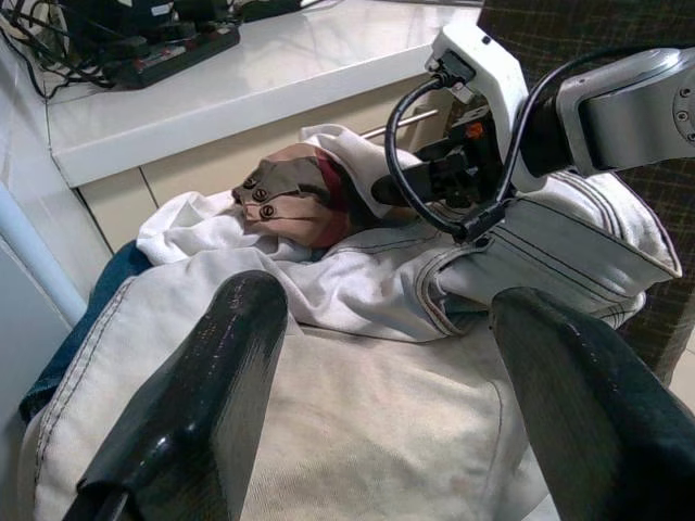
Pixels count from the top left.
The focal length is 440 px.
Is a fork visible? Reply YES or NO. NO
